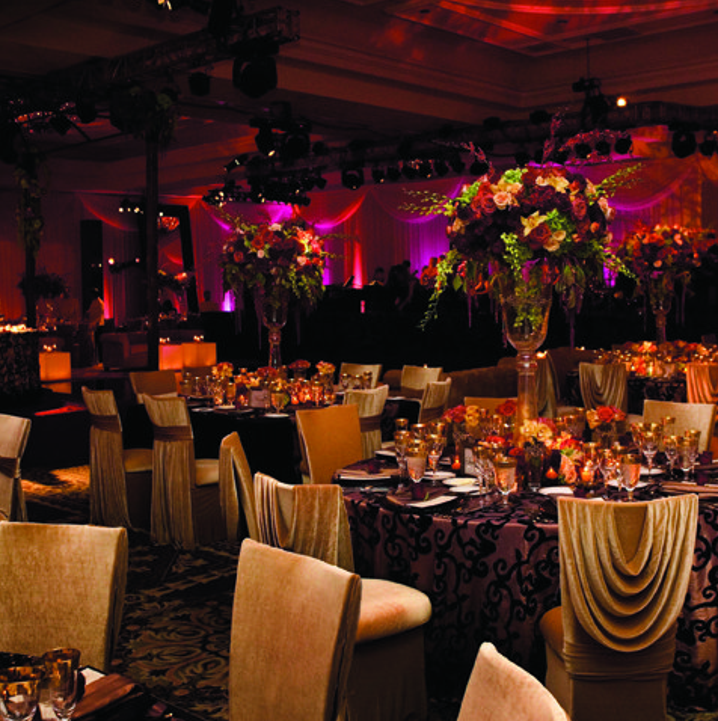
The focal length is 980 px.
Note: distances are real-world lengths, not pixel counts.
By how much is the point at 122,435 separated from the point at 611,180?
12.8ft

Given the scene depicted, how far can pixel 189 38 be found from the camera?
8.35 m

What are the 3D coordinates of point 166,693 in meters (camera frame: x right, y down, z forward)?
(-0.73, 1.27, 3.81)

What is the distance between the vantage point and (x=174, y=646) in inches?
168

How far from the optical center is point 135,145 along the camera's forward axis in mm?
18958

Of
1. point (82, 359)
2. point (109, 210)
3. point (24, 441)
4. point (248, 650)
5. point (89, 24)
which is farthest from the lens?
point (109, 210)

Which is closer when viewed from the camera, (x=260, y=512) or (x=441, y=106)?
(x=260, y=512)

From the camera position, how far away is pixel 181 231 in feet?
72.7

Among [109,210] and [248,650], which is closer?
[248,650]

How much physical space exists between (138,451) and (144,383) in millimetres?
885

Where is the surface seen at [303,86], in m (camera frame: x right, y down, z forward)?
(-0.60, -3.00, 10.68)

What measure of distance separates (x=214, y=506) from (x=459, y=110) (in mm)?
8201

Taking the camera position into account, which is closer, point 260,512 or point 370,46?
point 260,512

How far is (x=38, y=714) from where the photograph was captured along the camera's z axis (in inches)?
73.3

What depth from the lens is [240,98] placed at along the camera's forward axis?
37.6ft

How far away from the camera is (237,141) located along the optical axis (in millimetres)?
17468

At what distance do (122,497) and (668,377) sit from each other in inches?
155

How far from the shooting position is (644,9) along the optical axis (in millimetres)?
9949

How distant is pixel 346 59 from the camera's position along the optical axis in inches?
411

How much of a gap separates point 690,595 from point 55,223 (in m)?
19.6

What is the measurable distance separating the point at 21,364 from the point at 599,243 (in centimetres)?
759

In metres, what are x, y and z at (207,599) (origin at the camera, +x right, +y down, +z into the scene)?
(-0.74, 1.17, 4.87)

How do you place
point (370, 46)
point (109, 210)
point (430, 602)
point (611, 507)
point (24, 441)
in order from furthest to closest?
point (109, 210) → point (370, 46) → point (24, 441) → point (430, 602) → point (611, 507)
